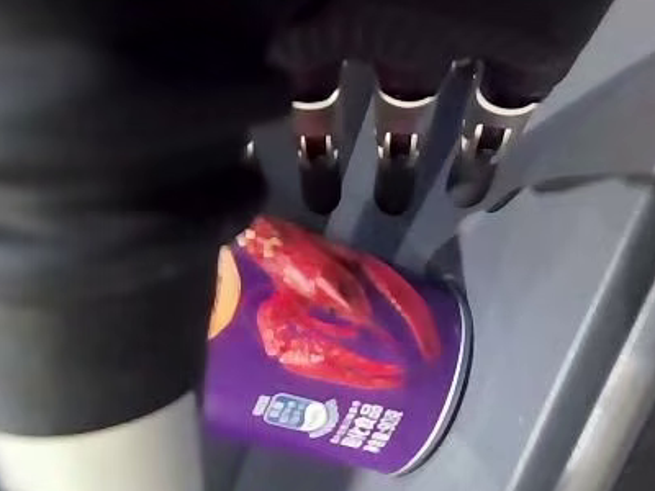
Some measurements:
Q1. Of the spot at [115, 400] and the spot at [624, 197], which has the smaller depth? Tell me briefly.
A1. The spot at [115, 400] is in front.

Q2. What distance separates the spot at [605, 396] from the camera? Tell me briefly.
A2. I'd estimate 12.7 centimeters.

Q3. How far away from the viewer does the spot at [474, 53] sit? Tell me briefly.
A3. The camera is 8.3 centimeters from the spot at [474, 53].

